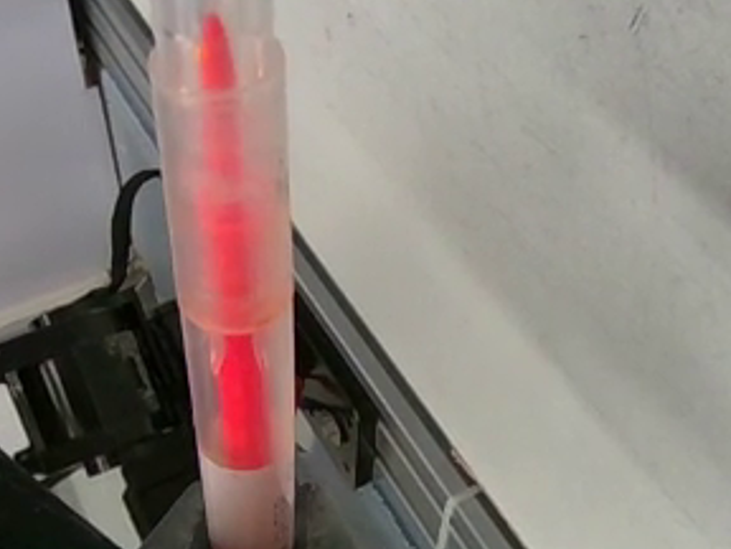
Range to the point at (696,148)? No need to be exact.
About 22 cm from the camera.
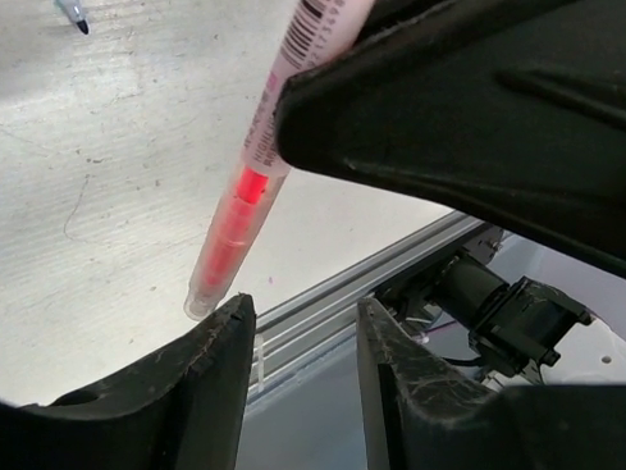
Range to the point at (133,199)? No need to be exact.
About 24 cm from the camera.
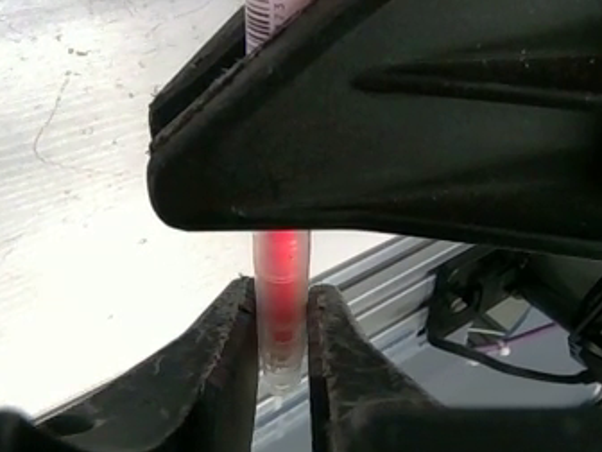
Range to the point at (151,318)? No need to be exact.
About 31 cm from the camera.
